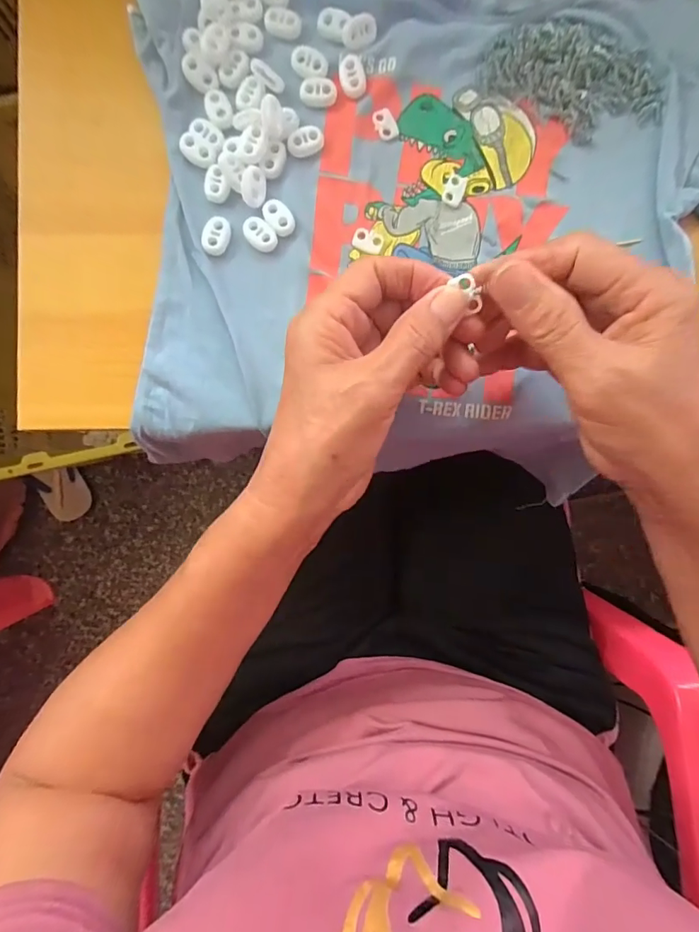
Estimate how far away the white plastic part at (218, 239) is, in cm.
27.1
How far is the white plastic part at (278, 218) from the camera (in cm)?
27.2
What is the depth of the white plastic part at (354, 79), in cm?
27.2
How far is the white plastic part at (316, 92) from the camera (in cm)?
27.2
